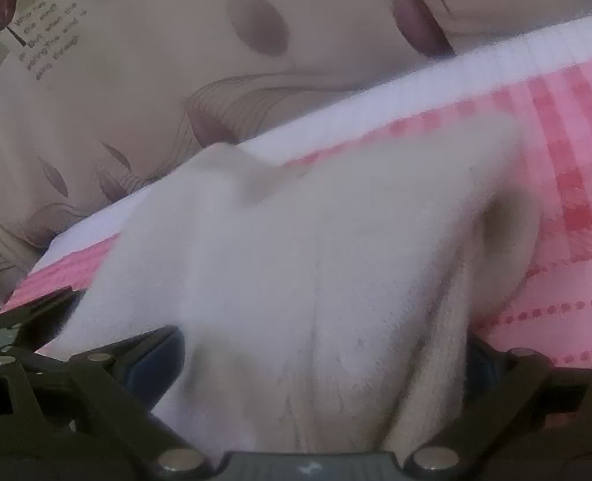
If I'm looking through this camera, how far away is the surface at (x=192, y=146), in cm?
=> 51.3 centimeters, roughly.
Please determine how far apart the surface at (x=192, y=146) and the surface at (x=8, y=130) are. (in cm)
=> Somewhere around 39.2 centimeters.
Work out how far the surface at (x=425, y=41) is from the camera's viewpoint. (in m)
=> Somewhere near 0.327 meters.
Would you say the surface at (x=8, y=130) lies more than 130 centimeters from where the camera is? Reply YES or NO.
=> NO
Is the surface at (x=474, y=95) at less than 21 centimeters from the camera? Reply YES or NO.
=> NO
